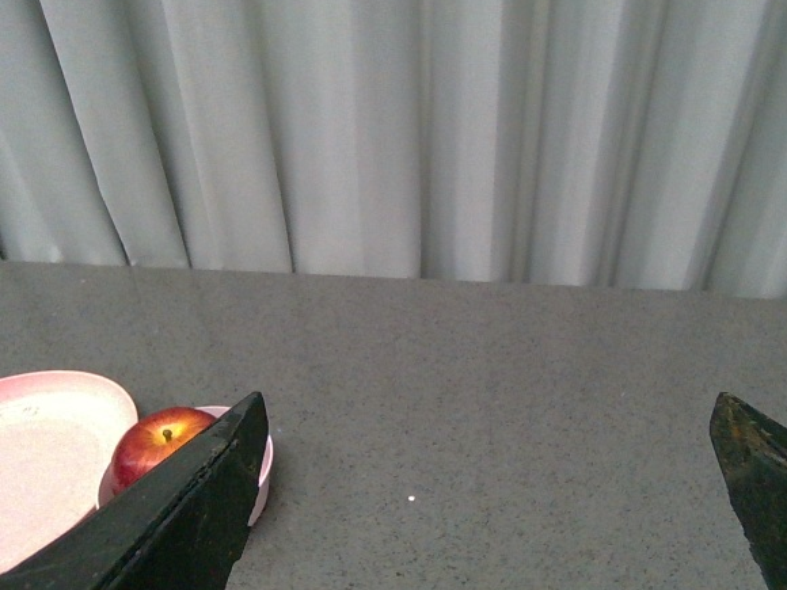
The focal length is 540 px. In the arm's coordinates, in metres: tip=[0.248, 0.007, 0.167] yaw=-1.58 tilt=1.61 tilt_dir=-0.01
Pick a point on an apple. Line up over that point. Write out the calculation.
Apple: at (160, 433)
Where the gripper would land: below the picture
Gap right in the picture ≈ -0.194 m
Gap up in the picture ≈ 0.188 m
Picture right, in the arm's axes = (cos(yaw), sin(yaw)) = (cos(-1.58), sin(-1.58)) = (-0.009, -1.000)
Picture up, in the arm's axes = (-sin(yaw), cos(yaw)) = (1.000, -0.009)
Move = gap right · picture right + gap up · picture up = -0.194 · (-0.009, -1.000) + 0.188 · (1.000, -0.009) = (0.190, 0.192) m
New position = tip + move = (0.248, 0.007) + (0.190, 0.192) = (0.438, 0.199) m
Length of the move = √(0.190² + 0.192²) = 0.270 m
Lined up to begin with (within 0.02 m)? 0.270 ≥ 0.02, so no
